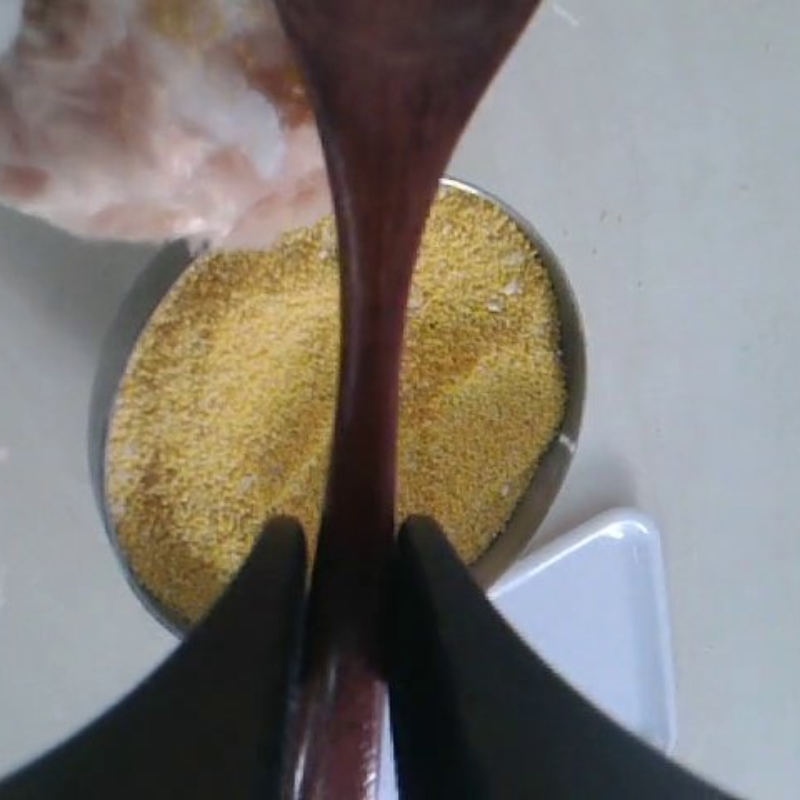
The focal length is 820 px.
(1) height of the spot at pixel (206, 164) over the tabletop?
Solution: Its height is 13.4 cm.
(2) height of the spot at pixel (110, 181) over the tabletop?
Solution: It's 13.3 cm up.
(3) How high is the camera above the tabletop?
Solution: The camera is at 25.2 cm.
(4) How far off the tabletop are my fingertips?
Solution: I'd estimate 16.0 cm.
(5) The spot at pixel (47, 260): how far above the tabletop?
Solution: It's 0.0 cm up.
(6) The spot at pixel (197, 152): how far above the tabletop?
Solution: It's 13.6 cm up.
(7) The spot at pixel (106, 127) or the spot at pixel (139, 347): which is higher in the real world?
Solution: The spot at pixel (106, 127) is higher.
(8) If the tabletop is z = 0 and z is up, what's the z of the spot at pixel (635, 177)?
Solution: Its height is 0.0 cm.
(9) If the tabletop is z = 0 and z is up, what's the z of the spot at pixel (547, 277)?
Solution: It's 6.7 cm up.
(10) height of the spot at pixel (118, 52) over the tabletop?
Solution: It's 14.7 cm up.
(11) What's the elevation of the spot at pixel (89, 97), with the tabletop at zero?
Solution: Its height is 14.3 cm.
